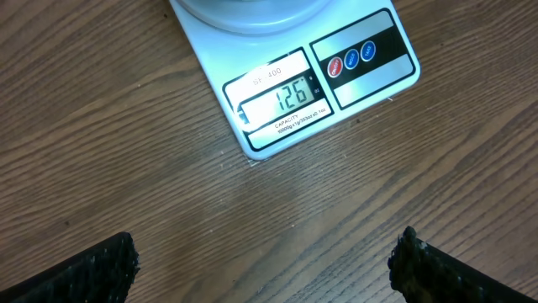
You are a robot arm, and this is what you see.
What is the depth gap between the gripper fingertips and the scale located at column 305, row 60, along the approach direction only? Reply in plain English. Along where the gripper points, the separation between its tips and the scale is 14.3 cm.
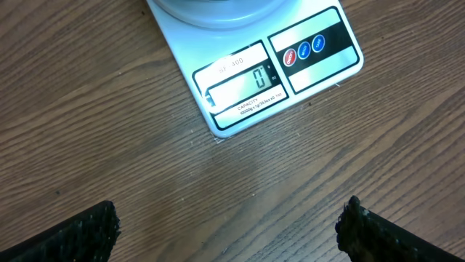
What is the depth gap between the gripper fingertips and the scale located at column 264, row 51, along the approach direction only? Reply in plain English. Along where the gripper points, the separation between its tips and the scale is 14.3 cm.
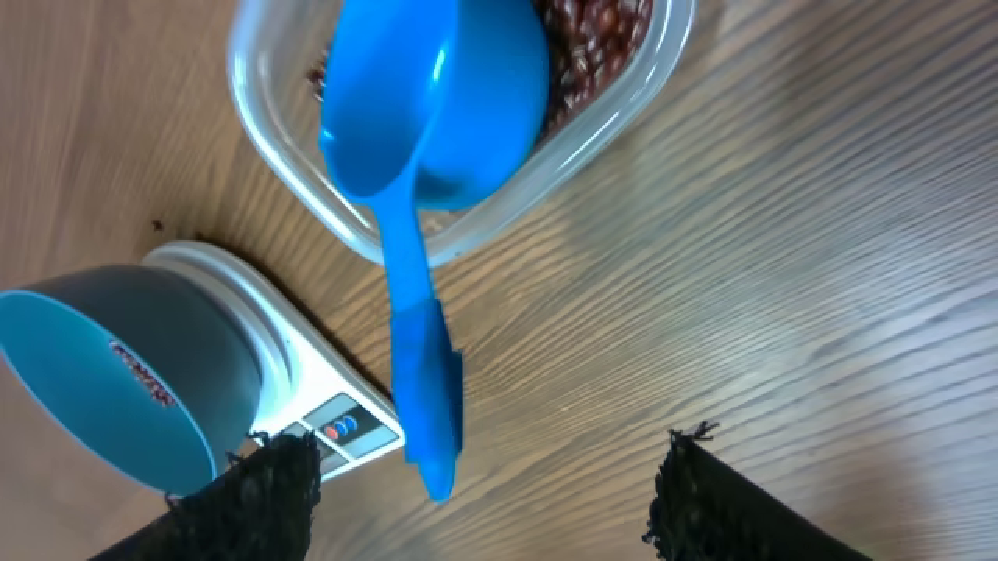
What is the depth gap between the gripper fingertips and the scale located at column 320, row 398, along the approach direction only? Reply in plain English. Along where the gripper points, the separation between its tips and the scale is 22.1 cm.
